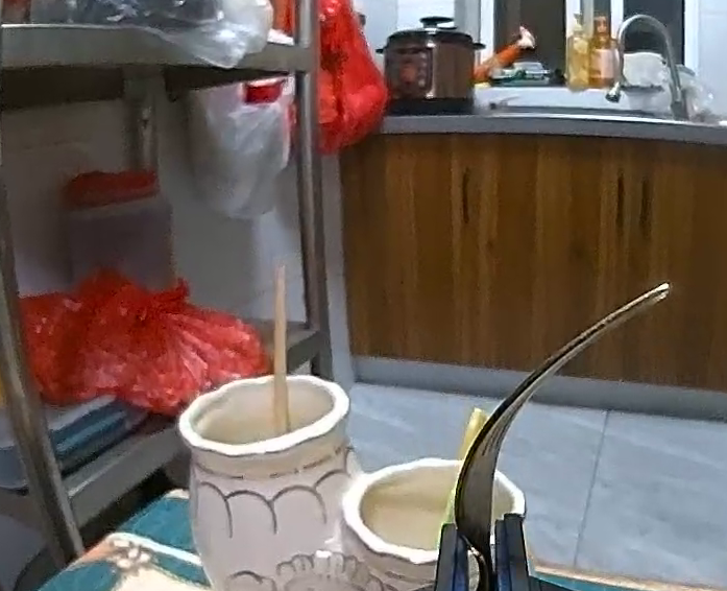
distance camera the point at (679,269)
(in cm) 147.5cm
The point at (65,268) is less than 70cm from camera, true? no
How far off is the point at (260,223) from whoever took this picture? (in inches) 58.0in
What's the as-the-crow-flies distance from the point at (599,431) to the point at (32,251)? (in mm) 1354mm
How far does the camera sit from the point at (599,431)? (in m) 1.540m
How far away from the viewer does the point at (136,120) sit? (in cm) 107.5cm
